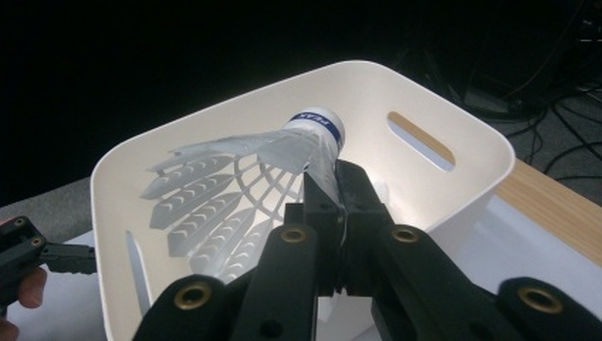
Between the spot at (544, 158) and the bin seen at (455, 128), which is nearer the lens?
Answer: the bin seen at (455, 128)
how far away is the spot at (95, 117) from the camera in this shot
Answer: roughly 1.014 metres
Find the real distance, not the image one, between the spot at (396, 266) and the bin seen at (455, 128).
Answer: roughly 0.211 metres
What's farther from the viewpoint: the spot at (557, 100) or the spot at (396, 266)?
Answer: the spot at (557, 100)
